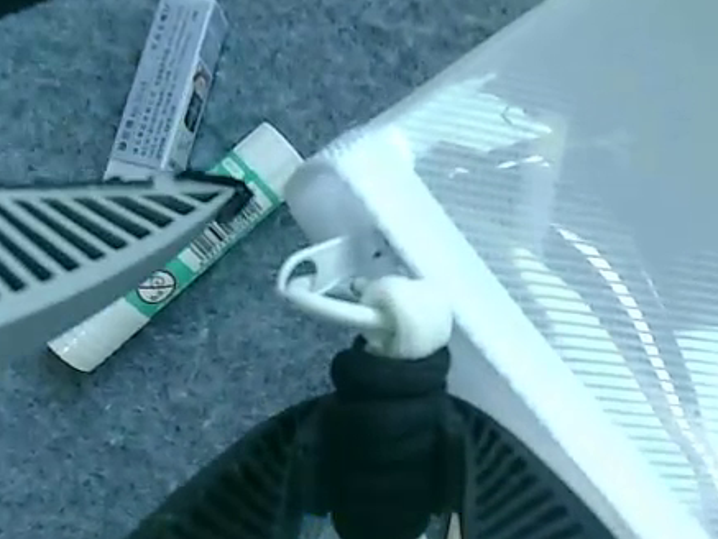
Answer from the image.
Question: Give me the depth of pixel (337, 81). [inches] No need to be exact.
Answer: Approx. 9 inches.

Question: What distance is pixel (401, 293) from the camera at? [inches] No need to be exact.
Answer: Approx. 5 inches.

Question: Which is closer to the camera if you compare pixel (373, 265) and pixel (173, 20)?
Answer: Pixel (373, 265).

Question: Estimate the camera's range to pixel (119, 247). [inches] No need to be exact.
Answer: Approx. 5 inches.

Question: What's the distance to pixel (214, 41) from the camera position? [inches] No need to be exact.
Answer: Approx. 9 inches.

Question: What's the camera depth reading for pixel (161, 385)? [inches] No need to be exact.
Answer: Approx. 8 inches.

